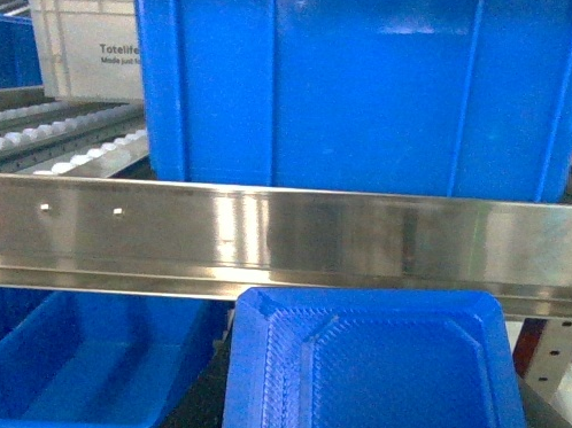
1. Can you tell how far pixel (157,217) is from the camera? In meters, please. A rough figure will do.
0.36 m
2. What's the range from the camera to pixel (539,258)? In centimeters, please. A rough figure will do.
34 cm
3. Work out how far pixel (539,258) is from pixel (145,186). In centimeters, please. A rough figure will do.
30 cm
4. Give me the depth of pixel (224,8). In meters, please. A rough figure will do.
0.32 m
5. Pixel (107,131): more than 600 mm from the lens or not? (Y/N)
Y
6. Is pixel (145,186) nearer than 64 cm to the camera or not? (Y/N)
Y
